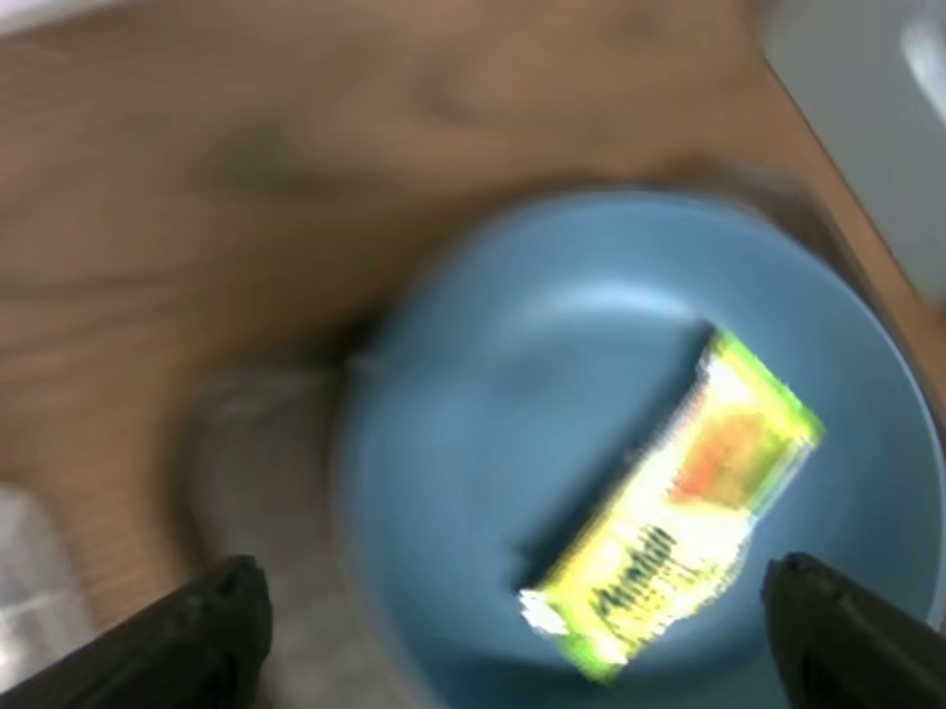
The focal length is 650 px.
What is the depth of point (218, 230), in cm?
26.8
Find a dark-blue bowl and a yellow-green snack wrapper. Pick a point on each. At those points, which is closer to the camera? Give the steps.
Dark-blue bowl: pixel (534, 355), depth: about 26.6 cm
Yellow-green snack wrapper: pixel (654, 558), depth: about 23.4 cm
Depths: 23.4 < 26.6
Answer: yellow-green snack wrapper
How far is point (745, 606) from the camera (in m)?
0.248
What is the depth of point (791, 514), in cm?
25.5
